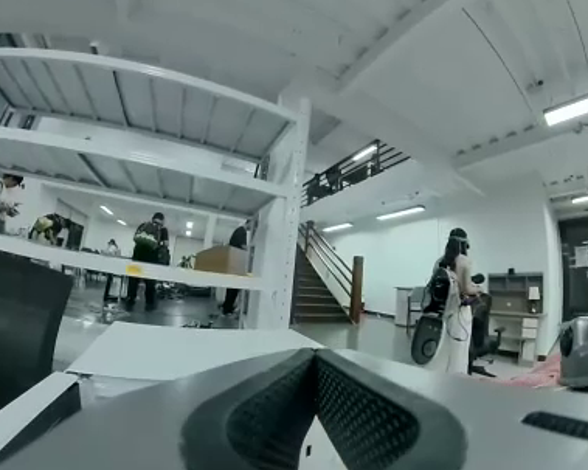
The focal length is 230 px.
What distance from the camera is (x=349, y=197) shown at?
4809 mm

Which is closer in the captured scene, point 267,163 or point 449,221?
point 267,163

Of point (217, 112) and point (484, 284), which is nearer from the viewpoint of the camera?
point (217, 112)

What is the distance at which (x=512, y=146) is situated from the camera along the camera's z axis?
2.045m

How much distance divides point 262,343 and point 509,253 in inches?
163.37

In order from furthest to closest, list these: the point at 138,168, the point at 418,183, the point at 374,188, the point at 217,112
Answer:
the point at 374,188, the point at 418,183, the point at 217,112, the point at 138,168

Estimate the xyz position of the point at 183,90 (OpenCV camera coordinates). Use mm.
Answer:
(-539, -695, 985)

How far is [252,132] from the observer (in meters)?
1.314

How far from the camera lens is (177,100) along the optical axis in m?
1.051

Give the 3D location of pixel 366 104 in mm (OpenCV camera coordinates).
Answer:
(718, -1323, 2118)

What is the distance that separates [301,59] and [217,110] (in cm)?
121.4

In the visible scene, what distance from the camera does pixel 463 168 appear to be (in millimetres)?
2647

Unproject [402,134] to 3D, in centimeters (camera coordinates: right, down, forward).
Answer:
(119.9, -114.0, 234.2)

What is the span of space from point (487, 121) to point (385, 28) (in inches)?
64.15

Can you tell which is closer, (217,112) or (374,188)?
(217,112)

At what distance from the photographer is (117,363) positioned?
24.5cm

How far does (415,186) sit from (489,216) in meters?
1.406

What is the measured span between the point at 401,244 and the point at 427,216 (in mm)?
802

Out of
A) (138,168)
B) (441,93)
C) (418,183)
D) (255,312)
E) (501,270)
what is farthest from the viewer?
(418,183)

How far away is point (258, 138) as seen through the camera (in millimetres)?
1378

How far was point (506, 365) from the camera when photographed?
80.46 inches

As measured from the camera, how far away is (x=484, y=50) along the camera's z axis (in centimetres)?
124.2

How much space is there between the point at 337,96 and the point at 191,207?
162.2 centimetres
